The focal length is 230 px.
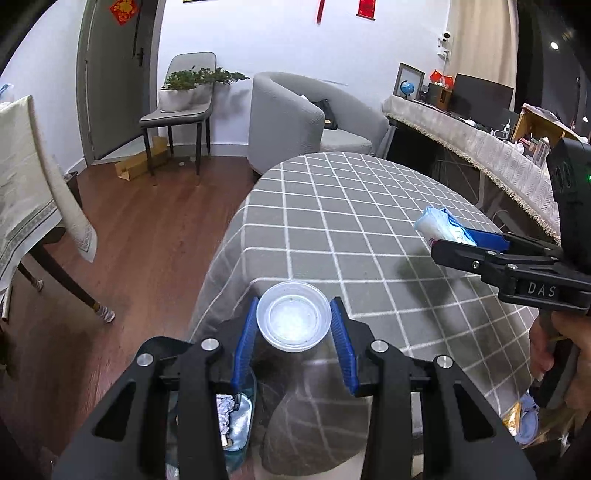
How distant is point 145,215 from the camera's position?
975 mm

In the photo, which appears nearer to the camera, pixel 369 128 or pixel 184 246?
pixel 184 246

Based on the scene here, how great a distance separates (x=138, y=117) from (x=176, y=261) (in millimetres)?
2192

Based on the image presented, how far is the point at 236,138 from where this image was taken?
151.9 cm

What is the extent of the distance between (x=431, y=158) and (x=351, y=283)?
5.828 feet

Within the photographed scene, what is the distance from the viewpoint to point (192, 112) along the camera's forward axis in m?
1.003

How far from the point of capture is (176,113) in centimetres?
99.5

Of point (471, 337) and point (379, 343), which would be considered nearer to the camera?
point (379, 343)

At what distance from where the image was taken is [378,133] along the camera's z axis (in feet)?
3.794

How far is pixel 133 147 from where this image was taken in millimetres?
1640

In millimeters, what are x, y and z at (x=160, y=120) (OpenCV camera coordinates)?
(-714, -667, 933)

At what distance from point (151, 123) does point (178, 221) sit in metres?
0.596

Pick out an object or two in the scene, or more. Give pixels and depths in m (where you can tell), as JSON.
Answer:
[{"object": "worktop", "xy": [355, 222], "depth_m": 0.242}, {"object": "clear plastic cup", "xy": [294, 319]}]

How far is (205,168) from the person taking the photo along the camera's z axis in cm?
139.6

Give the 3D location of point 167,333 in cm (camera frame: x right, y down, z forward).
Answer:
(-39.4, 28.0, 59.2)

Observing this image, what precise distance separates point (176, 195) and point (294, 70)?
1.138 meters

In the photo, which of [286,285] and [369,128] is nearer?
[286,285]

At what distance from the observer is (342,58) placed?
116.6cm
